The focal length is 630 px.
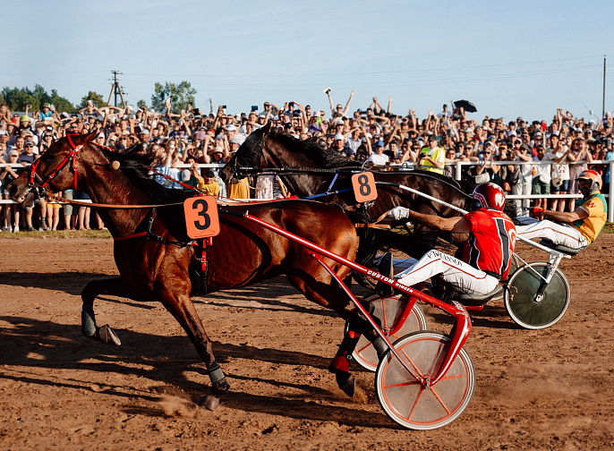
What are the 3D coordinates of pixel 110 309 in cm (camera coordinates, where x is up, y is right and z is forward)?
(-98, -231, 739)

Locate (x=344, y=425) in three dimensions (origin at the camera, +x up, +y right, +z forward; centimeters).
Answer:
(-136, 25, 427)

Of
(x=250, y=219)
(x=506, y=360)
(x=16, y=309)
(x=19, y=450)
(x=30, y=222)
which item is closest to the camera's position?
(x=19, y=450)

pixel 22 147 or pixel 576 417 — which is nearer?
pixel 576 417

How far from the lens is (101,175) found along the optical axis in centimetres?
498

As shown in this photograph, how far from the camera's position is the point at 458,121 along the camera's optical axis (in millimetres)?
19188

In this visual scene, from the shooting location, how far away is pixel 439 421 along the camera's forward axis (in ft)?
13.7

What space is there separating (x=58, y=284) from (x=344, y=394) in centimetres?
533

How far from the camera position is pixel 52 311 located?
23.6 ft

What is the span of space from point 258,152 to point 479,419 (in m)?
4.76

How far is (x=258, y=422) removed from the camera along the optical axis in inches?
169

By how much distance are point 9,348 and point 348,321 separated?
3.30 m

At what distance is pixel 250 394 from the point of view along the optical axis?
4859 mm

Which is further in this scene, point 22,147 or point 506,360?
point 22,147

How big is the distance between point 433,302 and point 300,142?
13.9 feet

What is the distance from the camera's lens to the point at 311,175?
798cm

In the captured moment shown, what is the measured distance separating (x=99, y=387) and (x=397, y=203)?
4490 mm

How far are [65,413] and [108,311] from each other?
2884 mm

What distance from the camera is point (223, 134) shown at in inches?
541

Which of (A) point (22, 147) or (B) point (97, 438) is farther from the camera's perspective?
(A) point (22, 147)

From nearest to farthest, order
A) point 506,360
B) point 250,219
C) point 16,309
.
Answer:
point 250,219, point 506,360, point 16,309

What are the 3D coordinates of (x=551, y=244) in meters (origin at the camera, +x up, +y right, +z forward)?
(-0.21, 2.67, 6.84)

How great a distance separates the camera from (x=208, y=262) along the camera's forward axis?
488 centimetres
